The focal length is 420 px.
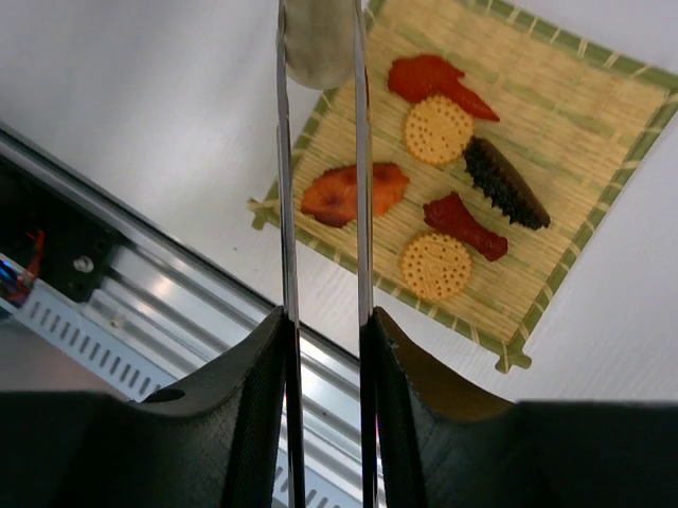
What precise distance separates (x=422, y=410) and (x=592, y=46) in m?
0.298

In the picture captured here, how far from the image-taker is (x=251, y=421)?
7.2 centimetres

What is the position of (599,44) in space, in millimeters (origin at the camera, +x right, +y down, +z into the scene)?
(175, -143, 275)

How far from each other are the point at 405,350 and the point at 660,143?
28.0 cm

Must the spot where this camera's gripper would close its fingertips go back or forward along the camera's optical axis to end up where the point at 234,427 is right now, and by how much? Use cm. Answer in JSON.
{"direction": "back", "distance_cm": 8.9}

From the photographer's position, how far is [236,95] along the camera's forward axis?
1.045ft

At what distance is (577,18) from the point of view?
27.7 cm

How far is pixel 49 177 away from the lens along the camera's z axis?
34.6cm

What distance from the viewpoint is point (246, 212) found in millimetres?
324

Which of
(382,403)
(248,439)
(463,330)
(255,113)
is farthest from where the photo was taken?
(255,113)

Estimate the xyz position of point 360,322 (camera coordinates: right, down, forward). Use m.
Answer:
(0.013, 0.039, 0.253)

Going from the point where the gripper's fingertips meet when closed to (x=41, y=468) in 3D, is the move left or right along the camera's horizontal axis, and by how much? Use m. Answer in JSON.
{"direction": "left", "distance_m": 0.018}

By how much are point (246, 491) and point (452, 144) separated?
25.9 centimetres

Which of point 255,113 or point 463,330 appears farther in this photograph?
point 255,113

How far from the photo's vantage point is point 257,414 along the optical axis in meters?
0.078

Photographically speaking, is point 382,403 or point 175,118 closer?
point 382,403

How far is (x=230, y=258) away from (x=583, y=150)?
26.5 centimetres

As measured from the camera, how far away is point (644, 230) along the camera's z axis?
0.913ft

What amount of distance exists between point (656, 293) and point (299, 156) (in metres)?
0.266

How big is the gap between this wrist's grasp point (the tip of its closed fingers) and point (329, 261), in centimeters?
16.7

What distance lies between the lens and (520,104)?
28.2 cm

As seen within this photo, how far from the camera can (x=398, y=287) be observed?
0.300m

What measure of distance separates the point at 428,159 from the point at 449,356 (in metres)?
0.143

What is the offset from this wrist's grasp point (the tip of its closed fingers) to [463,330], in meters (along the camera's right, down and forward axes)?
(0.091, 0.031, 0.140)

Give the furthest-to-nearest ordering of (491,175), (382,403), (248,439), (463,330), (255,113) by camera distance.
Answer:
(255,113)
(463,330)
(491,175)
(382,403)
(248,439)

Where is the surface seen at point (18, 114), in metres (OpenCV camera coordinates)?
(-0.274, -0.122, 0.351)

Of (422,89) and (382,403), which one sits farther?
(422,89)
